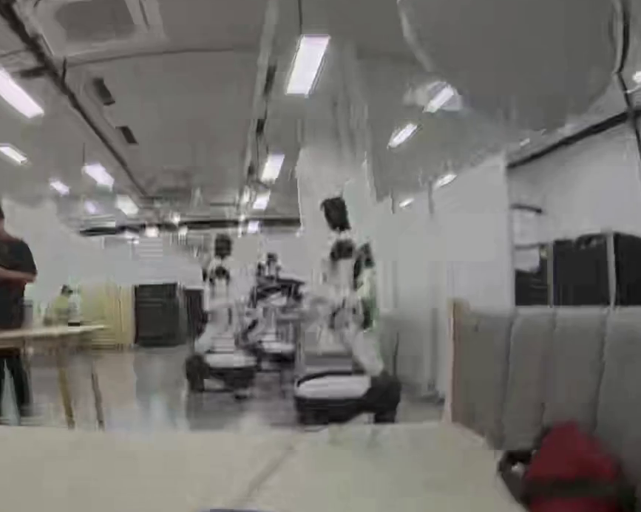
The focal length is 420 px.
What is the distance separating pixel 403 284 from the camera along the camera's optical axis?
4257 mm

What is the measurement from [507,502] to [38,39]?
496.6 cm

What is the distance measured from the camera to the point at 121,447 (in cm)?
92.6

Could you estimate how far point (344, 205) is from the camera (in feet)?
9.59

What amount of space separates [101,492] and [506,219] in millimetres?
2736

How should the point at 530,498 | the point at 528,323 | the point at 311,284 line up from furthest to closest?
1. the point at 311,284
2. the point at 528,323
3. the point at 530,498

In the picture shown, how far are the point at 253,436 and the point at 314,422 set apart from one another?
1.58 meters

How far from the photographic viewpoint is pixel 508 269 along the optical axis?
266.0 cm

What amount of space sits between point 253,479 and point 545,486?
1.887ft

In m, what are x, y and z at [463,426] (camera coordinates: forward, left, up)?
(1.136, -0.440, -0.467)

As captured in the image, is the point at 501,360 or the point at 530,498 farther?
the point at 501,360

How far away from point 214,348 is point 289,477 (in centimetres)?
348.3

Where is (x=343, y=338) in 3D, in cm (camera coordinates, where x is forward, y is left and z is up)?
(279.0, -16.1, -54.3)

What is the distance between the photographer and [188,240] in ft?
26.03

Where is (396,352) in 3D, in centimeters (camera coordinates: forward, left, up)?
(429.7, -81.3, -95.9)

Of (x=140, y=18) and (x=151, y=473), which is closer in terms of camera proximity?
(x=151, y=473)

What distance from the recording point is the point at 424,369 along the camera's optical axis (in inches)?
145.24

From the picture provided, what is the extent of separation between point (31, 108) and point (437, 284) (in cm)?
487.1

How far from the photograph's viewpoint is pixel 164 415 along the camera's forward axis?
2.98 metres

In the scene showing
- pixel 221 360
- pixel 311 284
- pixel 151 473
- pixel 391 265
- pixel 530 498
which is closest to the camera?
pixel 530 498

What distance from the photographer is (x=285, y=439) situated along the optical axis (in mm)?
1077

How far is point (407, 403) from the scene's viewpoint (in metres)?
3.29
